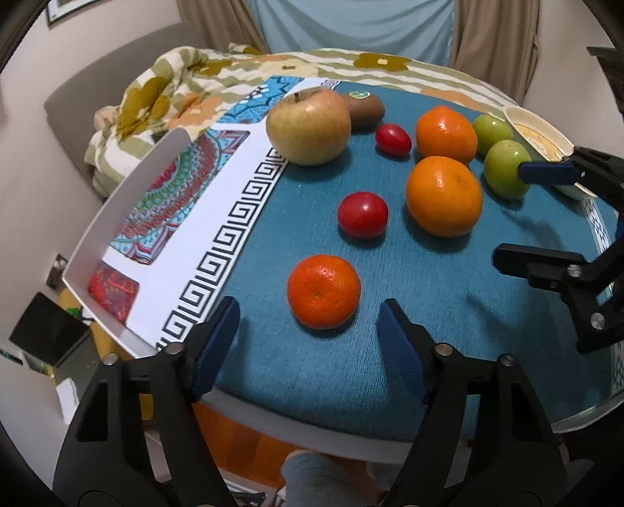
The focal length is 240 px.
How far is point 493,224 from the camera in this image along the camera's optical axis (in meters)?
0.158

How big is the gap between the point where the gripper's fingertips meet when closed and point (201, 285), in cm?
7.5

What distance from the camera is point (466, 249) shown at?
14.9cm

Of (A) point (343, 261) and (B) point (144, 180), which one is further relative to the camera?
(B) point (144, 180)

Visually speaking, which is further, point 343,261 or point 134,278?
point 134,278

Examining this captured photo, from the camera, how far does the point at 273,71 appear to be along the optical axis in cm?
83.6

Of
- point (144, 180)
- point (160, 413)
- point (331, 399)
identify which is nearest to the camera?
point (160, 413)

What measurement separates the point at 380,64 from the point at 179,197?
1099mm

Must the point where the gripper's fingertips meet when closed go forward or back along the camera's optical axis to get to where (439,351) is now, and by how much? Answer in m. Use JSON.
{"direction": "back", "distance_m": 0.062}

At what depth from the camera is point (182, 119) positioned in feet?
2.378

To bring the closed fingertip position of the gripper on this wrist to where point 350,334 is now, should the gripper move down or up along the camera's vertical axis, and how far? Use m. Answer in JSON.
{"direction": "down", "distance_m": 0.019}

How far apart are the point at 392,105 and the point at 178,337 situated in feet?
1.129

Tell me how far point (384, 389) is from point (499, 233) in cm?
15.1

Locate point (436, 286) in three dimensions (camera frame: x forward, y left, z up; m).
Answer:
(0.137, -0.081, -0.030)

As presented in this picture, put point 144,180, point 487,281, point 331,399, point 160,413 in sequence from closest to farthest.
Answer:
point 160,413
point 331,399
point 487,281
point 144,180

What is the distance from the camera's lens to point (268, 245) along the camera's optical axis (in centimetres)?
16.4

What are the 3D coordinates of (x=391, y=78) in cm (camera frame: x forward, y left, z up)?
(76.1, -32.0, 63.6)

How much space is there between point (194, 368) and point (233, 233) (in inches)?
4.66

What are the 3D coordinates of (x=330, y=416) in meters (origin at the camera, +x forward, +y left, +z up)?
(0.099, -0.010, -0.092)

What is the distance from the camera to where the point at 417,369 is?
0.222 feet

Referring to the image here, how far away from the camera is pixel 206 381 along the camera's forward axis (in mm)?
68

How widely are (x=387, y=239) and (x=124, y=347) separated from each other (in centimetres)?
17.4

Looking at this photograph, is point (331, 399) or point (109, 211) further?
point (109, 211)

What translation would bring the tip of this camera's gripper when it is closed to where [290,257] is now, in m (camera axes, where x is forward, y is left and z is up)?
(0.027, 0.013, 0.022)

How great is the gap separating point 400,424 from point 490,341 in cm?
7.7

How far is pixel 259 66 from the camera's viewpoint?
0.865 meters

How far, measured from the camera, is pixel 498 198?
17.3 centimetres
